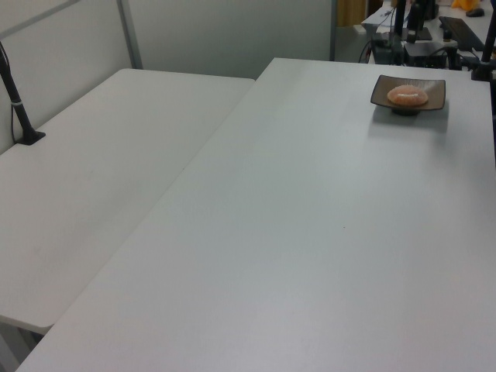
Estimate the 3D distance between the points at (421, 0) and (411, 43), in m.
0.107
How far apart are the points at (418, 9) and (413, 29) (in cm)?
5.0
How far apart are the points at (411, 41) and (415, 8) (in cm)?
9.1
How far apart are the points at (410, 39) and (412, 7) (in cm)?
8.7
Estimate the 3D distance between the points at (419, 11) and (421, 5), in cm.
3.0
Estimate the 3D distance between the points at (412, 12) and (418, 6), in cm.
1.9
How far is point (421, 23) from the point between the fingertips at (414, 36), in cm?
4.8
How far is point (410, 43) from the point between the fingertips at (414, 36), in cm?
4.9
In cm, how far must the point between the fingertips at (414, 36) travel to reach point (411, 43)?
4.9
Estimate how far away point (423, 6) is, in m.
1.189
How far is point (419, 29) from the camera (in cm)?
129.3
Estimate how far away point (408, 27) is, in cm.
118.9
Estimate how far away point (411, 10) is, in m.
1.165
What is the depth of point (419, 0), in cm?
117.2
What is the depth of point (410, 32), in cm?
121.2
